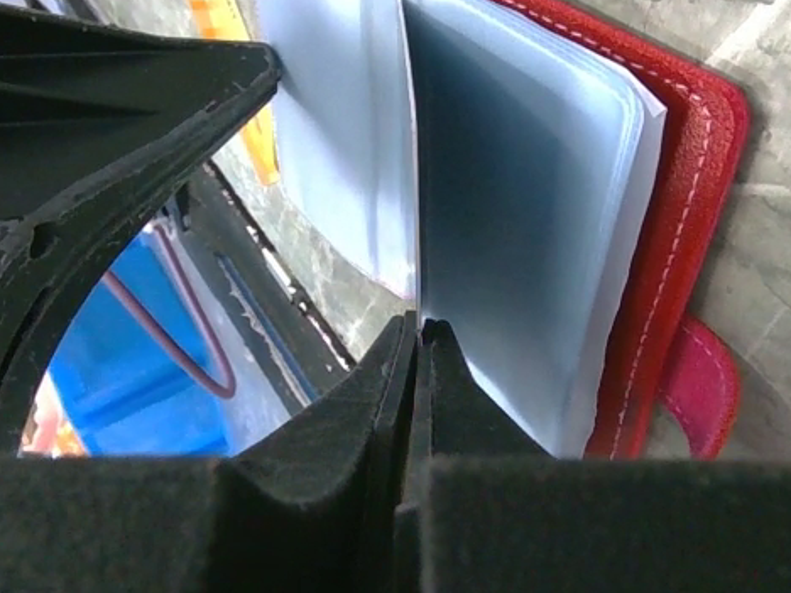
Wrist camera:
what's the side-to-side gap from the fingers to the red card holder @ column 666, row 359
4.2 centimetres to the right
From this vantage point, how far off is the red card holder?
12.3 centimetres
